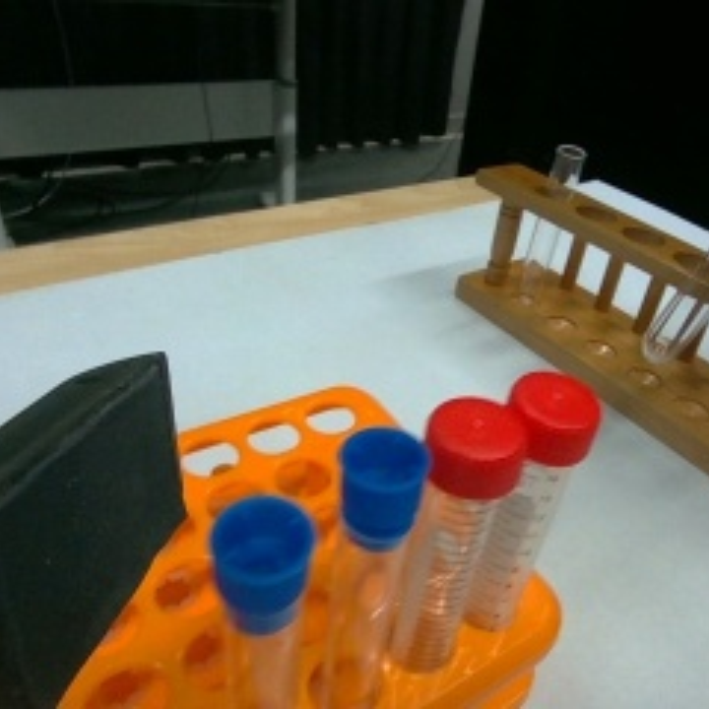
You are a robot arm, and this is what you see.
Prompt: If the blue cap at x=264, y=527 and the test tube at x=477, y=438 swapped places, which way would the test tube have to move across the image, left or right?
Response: left

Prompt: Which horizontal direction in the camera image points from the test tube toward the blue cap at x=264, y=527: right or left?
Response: left

